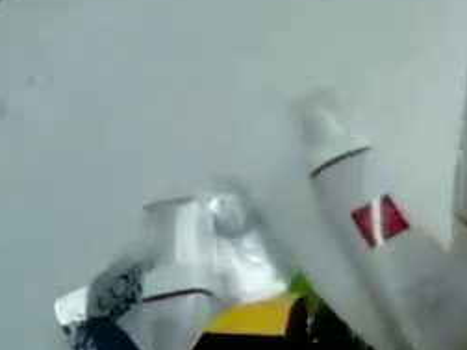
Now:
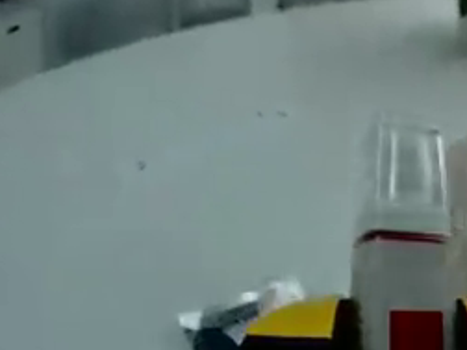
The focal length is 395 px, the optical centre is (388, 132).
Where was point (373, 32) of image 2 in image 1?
out of view
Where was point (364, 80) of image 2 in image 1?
out of view
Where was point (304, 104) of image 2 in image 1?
out of view
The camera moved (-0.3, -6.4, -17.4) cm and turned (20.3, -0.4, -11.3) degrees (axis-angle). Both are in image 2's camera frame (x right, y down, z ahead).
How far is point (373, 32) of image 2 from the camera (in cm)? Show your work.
Match in image 1: out of view, so can't triangulate
Estimated depth ≈ 99.0 cm
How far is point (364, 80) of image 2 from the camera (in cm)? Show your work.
Match in image 1: out of view, so can't triangulate
Estimated depth ≈ 71.6 cm
